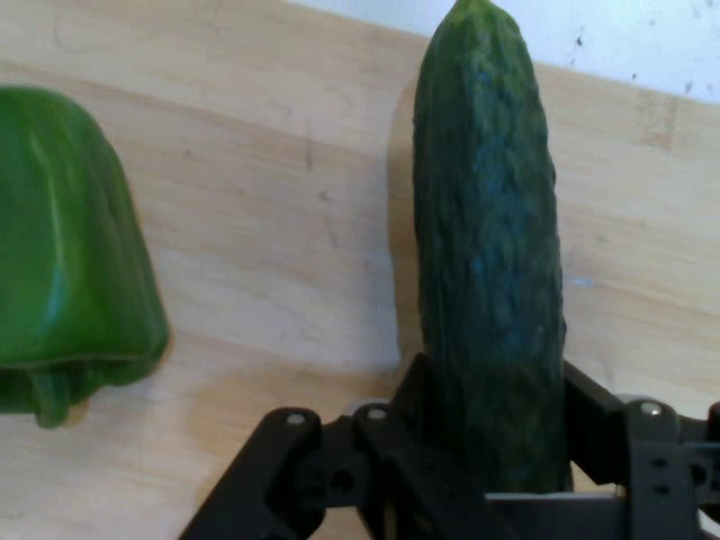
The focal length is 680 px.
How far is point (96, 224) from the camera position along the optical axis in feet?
0.573

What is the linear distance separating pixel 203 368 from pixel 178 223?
5.0cm

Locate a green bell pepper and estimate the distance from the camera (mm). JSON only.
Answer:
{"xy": [68, 260], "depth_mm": 165}

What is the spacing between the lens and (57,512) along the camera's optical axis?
21.5 centimetres

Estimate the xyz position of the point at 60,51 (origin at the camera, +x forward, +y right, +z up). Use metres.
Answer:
(0.243, -0.106, 0.077)

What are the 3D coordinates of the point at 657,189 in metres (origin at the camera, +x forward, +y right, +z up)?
(0.232, 0.100, 0.027)

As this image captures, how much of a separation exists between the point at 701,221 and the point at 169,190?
18.0 centimetres

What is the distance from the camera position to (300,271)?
22.8 centimetres

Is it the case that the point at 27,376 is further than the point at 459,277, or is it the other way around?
the point at 27,376

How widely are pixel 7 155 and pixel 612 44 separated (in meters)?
0.200

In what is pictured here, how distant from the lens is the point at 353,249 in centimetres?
22.9

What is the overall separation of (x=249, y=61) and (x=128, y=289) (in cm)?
10.0

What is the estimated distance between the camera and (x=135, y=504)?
0.215 meters

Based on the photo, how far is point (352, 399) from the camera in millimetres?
220

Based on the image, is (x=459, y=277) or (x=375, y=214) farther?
(x=375, y=214)

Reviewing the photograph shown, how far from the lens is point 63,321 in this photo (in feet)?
0.530

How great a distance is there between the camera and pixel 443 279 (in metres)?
0.159

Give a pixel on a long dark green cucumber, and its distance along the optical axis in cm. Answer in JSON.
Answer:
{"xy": [491, 260], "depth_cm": 15.2}

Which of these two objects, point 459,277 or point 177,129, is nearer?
point 459,277
